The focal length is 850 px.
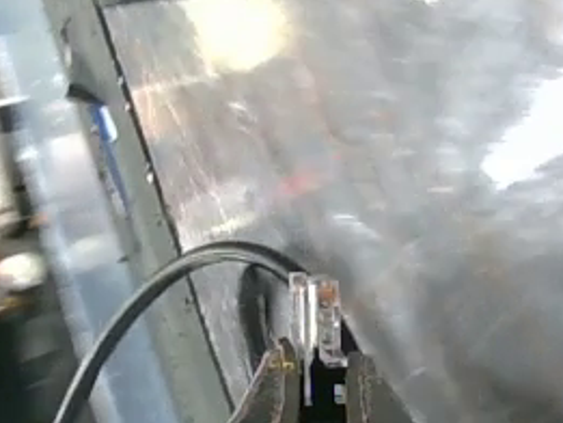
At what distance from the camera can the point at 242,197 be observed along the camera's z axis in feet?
0.792

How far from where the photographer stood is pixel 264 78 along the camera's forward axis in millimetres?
202

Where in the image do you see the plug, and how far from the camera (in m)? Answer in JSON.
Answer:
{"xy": [322, 320], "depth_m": 0.144}

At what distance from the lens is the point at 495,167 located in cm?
12.2

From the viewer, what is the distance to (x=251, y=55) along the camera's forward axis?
0.679ft

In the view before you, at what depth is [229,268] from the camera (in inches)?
10.68

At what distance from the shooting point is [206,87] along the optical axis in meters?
0.249

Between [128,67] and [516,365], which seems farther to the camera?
[128,67]

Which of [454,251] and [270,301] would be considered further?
[270,301]

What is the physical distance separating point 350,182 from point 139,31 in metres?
0.162

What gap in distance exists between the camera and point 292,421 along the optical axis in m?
0.114

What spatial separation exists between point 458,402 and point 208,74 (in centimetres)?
13.0

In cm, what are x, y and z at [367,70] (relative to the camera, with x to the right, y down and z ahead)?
(1.6, -2.5, 15.3)

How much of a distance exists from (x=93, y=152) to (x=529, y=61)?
0.364m

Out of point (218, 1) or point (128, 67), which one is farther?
point (128, 67)

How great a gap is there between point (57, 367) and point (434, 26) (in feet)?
3.183

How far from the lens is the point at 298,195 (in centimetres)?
20.1

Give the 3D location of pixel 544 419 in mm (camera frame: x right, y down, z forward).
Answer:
(40, 32, 125)
